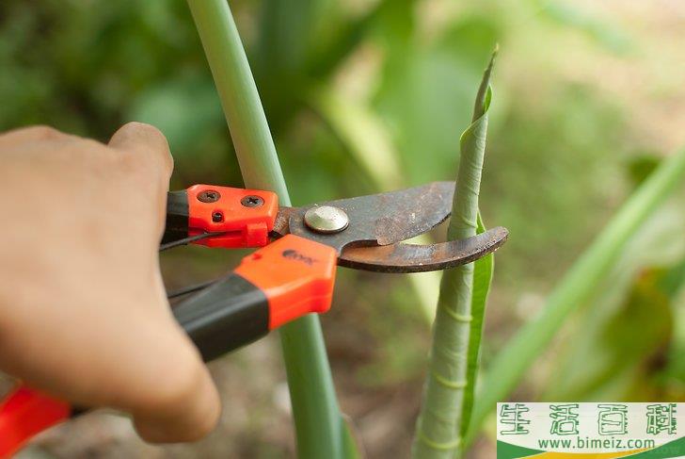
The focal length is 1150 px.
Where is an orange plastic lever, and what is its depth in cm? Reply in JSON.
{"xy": [293, 277], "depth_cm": 39.4}
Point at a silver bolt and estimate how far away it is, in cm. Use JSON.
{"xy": [326, 219], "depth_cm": 43.9}
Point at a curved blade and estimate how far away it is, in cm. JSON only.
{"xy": [422, 254], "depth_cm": 42.6}
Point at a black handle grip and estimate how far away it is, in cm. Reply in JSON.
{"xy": [224, 316], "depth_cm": 37.4}
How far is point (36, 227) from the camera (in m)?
0.334
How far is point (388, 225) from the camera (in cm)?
45.0
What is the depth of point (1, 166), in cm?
34.8
